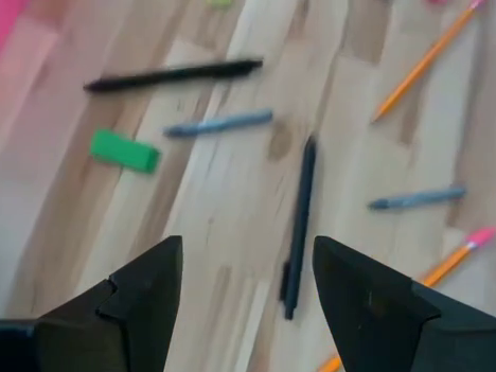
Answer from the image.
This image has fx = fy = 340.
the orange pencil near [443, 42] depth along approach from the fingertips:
25.2 centimeters
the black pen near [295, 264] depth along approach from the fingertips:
13.2 centimeters
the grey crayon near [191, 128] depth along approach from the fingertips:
17.3 centimeters
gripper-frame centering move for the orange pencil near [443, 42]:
19.6 centimeters to the right, then 8.0 centimeters up
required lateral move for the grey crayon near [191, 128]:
left
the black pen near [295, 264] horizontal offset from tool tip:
4.5 centimeters to the right
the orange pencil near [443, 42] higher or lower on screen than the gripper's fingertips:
higher
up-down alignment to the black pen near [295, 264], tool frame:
8.5 centimeters down
